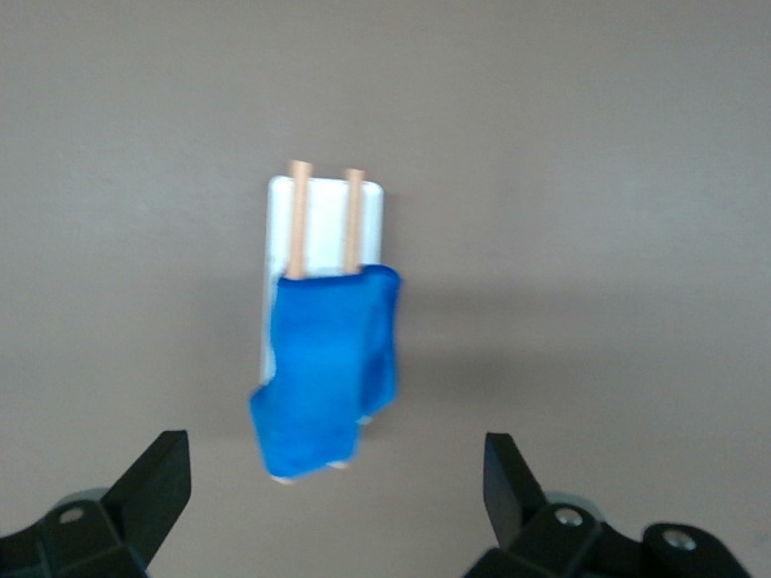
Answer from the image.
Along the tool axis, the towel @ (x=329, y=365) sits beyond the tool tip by 22 cm.
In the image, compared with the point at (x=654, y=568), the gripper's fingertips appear higher.
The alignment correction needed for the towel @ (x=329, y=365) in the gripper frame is 2 cm left and 3 cm down.
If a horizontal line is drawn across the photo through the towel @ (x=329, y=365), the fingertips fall below it.
